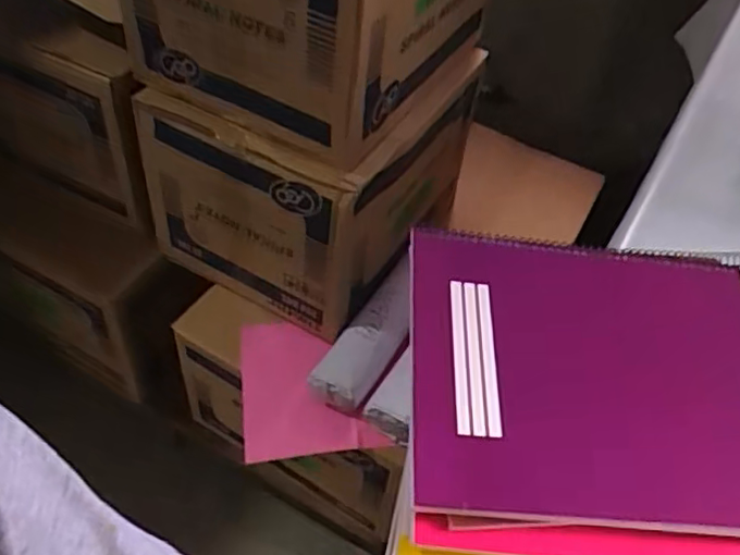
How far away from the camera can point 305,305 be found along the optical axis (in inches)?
36.03

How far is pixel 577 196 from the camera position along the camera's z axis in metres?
1.280

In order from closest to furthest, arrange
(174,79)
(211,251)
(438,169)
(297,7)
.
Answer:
1. (297,7)
2. (174,79)
3. (211,251)
4. (438,169)

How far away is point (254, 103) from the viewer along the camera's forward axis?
77.1 cm

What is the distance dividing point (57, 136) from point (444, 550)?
33.70 inches

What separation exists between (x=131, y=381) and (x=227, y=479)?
0.231 m

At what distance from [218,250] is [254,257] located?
5.7cm

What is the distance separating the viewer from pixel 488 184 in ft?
4.230

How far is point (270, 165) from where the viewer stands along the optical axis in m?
0.782

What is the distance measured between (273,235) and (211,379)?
259 millimetres

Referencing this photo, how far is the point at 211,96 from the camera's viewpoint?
796mm

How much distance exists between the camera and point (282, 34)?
0.680 meters

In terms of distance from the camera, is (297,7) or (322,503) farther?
(322,503)

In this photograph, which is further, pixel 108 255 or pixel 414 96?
pixel 108 255

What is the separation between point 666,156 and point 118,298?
0.757 metres

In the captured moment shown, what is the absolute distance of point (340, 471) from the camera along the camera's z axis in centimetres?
97.1

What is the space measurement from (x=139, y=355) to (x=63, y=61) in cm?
44.3

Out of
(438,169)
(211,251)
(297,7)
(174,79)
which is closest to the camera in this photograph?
(297,7)

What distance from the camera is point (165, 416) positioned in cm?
114.6

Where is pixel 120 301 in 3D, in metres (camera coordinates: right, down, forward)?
(-0.366, 0.036, 1.004)

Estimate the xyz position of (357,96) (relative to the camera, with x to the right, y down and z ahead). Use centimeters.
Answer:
(-1.3, -19.0, 71.9)

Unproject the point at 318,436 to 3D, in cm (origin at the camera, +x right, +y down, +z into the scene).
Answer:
(-6.6, 20.4, 87.8)

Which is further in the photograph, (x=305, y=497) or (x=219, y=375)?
(x=305, y=497)
